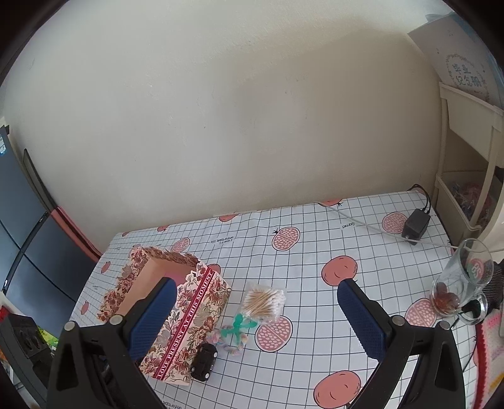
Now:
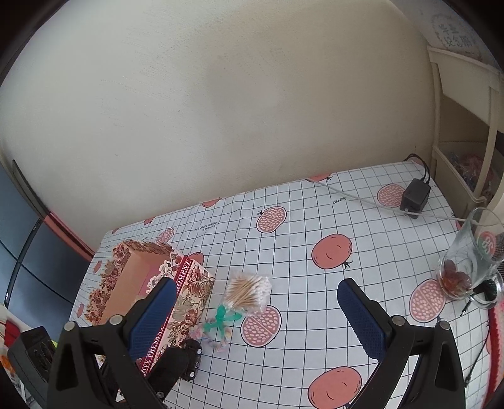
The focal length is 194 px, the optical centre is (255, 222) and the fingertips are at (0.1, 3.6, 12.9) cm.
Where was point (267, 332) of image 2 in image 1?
[279, 339]
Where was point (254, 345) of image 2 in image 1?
[267, 350]
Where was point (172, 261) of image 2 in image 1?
[197, 271]
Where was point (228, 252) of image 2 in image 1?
[244, 266]
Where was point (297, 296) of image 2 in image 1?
[307, 309]
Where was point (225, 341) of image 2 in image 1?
[241, 346]
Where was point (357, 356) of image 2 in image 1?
[358, 361]
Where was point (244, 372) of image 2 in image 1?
[256, 374]
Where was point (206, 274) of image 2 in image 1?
[224, 285]
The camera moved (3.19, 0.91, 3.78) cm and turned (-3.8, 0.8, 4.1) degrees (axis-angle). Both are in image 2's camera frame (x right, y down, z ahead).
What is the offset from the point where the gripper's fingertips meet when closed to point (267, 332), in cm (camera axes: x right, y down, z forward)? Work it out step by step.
In image 1: (279, 339)
Lens distortion: too large to triangulate
Depth ≈ 25.7 cm
Right of the camera ≈ 1.7 cm
Down from the camera ≈ 16.5 cm
Offset = (right, down, depth) − fingertips = (1.7, 16.5, 25.7) − (0.1, 3.6, 12.9) = (1.6, 12.9, 12.8) cm
Between the fingers? no
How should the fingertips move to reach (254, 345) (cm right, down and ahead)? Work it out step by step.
In image 1: (267, 350)
Lens distortion: too large to triangulate
Depth ≈ 24.9 cm
Right of the camera ≈ -0.2 cm
Down from the camera ≈ 18.5 cm
Offset = (right, down, depth) − fingertips = (-0.2, 18.5, 24.9) − (0.1, 3.6, 12.9) = (-0.3, 14.9, 12.0) cm
Between the fingers? no
